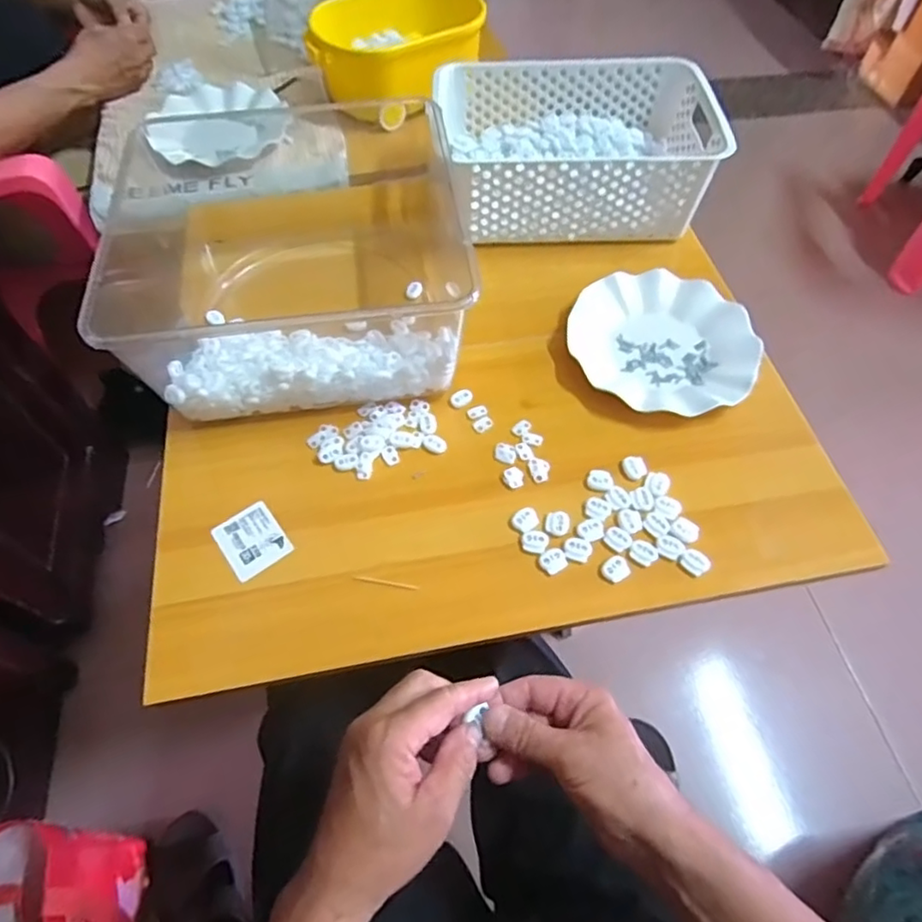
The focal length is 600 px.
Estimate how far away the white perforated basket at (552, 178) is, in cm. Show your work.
Opposite edges: (449, 151), (736, 146)
Physical size ≈ 33.6 cm
Size in pixels = √((736 - 449)² + (151 - 146)²) = 287 px
Distance from the camera = focal length · physical size / size in pixels = 600 · 33.6 / 287 = 70.2 cm
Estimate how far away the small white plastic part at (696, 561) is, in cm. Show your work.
Opposite edges: (685, 550), (707, 572)
Physical size ≈ 2.6 cm
Size in pixels = √((707 - 685)² + (572 - 550)²) = 31 px
Distance from the camera = focal length · physical size / size in pixels = 600 · 2.6 / 31 = 50.3 cm
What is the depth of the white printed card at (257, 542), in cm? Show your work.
Opposite edges: (224, 558), (279, 524)
Physical size ≈ 5.5 cm
Size in pixels = √((279 - 224)² + (558 - 524)²) = 65 px
Distance from the camera = focal length · physical size / size in pixels = 600 · 5.5 / 65 = 50.8 cm
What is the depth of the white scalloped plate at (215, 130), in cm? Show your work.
Opposite edges: (145, 139), (285, 105)
Physical size ≈ 19.6 cm
Size in pixels = √((285 - 145)² + (139 - 105)²) = 144 px
Distance from the camera = focal length · physical size / size in pixels = 600 · 19.6 / 144 = 81.7 cm
